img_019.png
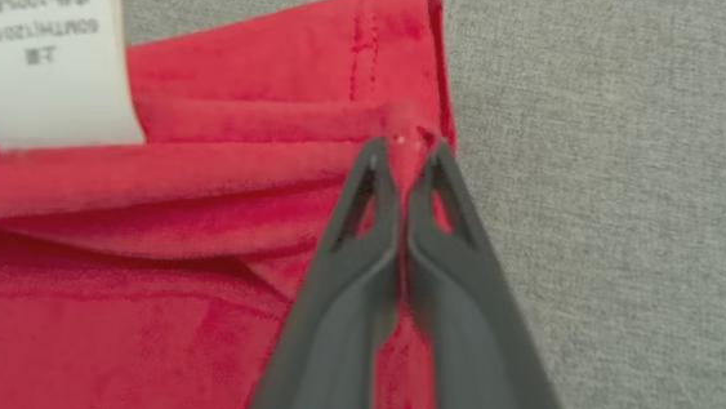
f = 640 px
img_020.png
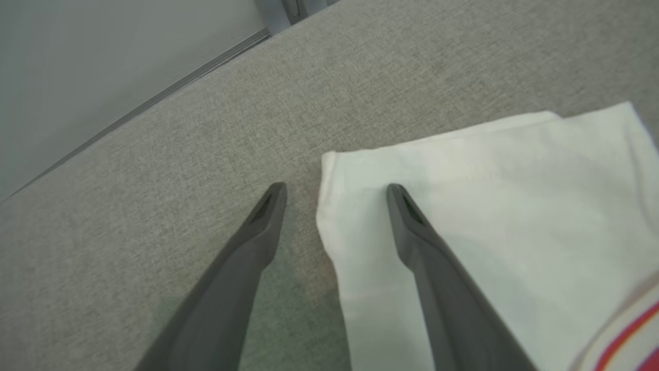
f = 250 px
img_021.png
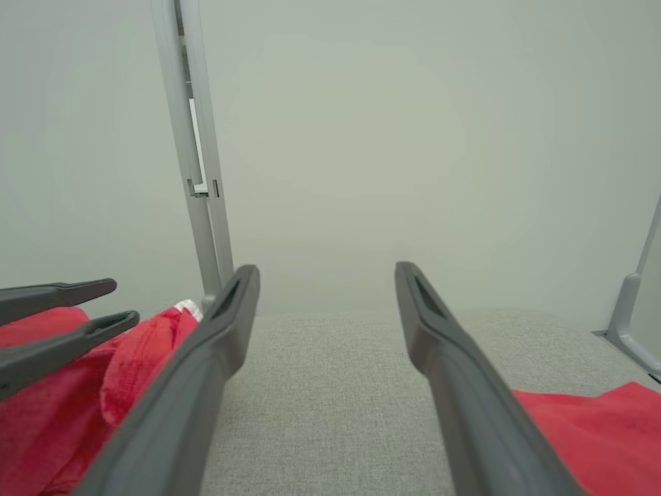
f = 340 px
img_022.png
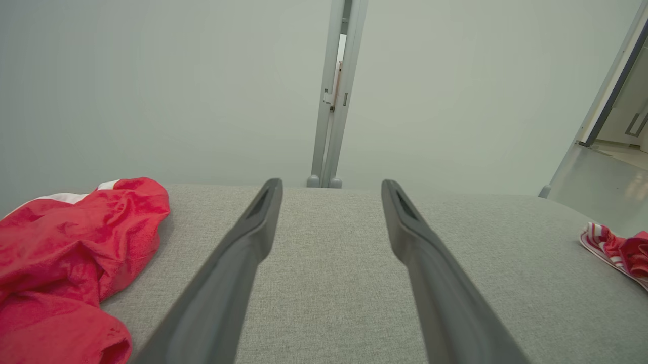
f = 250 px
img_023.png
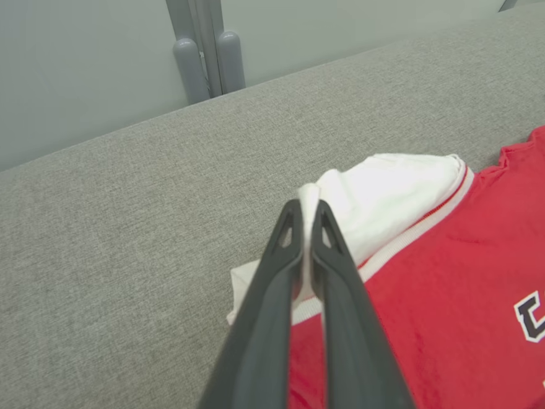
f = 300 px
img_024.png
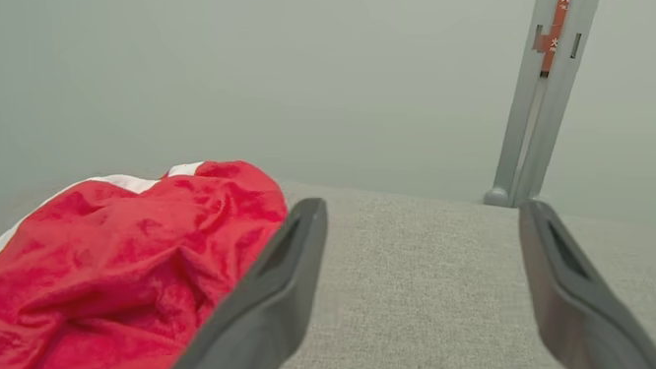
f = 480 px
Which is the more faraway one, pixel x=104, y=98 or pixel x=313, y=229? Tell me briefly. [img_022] Pixel x=104, y=98 is farther.
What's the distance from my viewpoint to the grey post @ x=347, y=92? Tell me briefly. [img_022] I'd estimate 681 millimetres.
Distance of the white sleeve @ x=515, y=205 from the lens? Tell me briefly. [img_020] 94 millimetres from the camera.
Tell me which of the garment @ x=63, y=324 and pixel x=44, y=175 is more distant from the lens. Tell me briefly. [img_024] Pixel x=44, y=175 is deeper.
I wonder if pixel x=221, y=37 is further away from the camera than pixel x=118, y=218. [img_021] No
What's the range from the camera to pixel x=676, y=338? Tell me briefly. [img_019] Roughly 152 millimetres.
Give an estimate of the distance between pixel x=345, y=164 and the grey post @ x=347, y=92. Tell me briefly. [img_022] ~220 millimetres
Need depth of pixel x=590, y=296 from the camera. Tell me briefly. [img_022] 289 millimetres or so.
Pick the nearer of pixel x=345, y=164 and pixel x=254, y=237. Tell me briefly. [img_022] Pixel x=254, y=237.
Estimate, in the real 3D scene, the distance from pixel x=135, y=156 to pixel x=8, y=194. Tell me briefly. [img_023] About 85 millimetres, straight-line.
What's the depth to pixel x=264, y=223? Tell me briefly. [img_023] I'd estimate 191 millimetres.
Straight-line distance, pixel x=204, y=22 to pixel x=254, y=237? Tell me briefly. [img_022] Straight line: 654 millimetres.
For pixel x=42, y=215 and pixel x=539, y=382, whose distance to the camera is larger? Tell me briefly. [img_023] Farther: pixel x=42, y=215
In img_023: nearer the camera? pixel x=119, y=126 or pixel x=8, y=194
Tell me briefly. I'd say pixel x=8, y=194.
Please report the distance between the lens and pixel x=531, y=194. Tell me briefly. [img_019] About 168 millimetres.
